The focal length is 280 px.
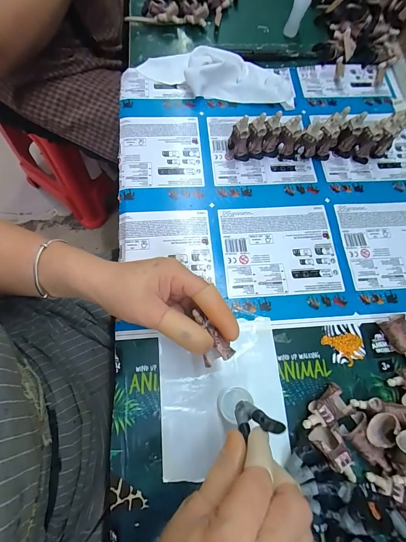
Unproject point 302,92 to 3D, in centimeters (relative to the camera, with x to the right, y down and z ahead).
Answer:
(14.2, -26.0, 39.4)

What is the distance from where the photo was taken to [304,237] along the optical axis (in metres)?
0.34

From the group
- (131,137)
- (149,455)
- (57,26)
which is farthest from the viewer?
(57,26)

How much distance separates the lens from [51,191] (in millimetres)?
981

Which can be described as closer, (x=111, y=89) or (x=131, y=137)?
(x=131, y=137)

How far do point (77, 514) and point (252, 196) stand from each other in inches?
15.72

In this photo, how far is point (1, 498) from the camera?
0.17 metres

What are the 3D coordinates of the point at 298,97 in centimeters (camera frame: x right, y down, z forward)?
(13.5, -24.9, 39.0)

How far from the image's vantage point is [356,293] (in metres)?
0.33

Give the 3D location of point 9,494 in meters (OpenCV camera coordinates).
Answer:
(-0.126, 0.143, 0.181)

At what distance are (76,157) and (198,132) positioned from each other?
62.5 centimetres

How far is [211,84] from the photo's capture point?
0.37 m

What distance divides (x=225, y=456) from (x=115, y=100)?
611 millimetres

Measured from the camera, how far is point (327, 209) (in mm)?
356

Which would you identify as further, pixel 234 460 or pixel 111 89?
pixel 111 89

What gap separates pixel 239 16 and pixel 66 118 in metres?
0.37

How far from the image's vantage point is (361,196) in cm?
36.6

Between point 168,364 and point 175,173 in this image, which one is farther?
point 175,173

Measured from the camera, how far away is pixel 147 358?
28.8 cm

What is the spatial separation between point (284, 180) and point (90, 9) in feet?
1.88

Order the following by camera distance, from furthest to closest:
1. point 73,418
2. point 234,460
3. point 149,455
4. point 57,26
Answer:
1. point 57,26
2. point 73,418
3. point 149,455
4. point 234,460

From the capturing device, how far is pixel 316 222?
34.8 centimetres

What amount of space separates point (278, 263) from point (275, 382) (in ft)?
0.42
